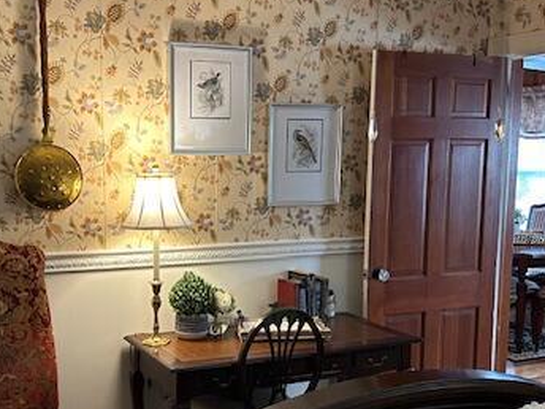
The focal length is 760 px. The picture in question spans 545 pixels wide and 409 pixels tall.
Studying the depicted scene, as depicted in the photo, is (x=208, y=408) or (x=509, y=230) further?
(x=509, y=230)

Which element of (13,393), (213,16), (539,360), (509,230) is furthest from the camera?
(539,360)

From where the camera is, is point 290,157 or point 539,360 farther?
point 539,360

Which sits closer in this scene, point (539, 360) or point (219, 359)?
point (219, 359)

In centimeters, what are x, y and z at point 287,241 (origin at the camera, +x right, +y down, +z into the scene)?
(7, 18, 364)

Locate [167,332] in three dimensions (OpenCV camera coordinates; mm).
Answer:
(-464, 562, 3314)

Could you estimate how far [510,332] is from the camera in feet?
20.7

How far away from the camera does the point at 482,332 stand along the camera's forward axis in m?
4.03

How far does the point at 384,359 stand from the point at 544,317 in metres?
3.74

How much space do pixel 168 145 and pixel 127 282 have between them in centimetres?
63

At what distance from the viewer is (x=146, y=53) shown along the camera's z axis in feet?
10.7

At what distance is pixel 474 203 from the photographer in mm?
3962

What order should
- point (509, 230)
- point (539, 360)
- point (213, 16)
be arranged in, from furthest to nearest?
point (539, 360) → point (509, 230) → point (213, 16)

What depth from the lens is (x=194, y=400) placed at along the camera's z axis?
3082 millimetres

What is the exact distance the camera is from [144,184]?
3097 millimetres

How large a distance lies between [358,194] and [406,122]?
1.35 feet

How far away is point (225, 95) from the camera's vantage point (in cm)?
343

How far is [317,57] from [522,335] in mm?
3391

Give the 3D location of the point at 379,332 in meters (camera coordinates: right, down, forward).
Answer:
(0.47, 0.56, 3.38)

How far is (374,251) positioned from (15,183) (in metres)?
1.70

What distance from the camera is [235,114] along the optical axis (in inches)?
136

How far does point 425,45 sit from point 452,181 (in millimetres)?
696

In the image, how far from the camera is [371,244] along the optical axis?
12.1 ft
